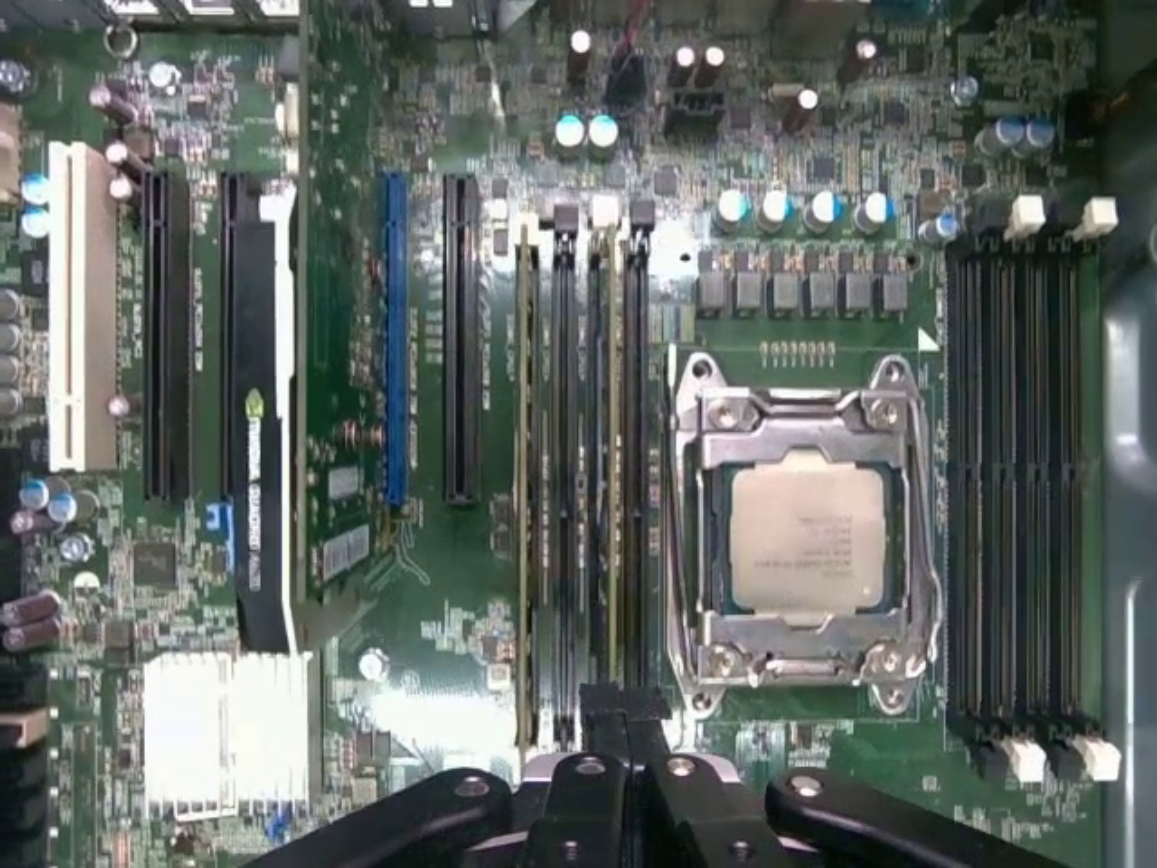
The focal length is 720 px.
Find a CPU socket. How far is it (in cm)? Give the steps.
Position in the image: (798, 507)
Opposite edges: (801, 389), (801, 684)
Size in pixels = 684 - 389 = 295 px
Physical size ≈ 8.3 cm
Distance = focal length × physical size / size in pixels = 720 × 8.3 / 295 = 20.3 cm
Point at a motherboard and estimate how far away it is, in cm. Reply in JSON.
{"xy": [472, 366], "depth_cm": 20.1}
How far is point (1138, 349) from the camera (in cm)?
20.2
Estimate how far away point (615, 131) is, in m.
0.195
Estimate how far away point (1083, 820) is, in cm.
20.7
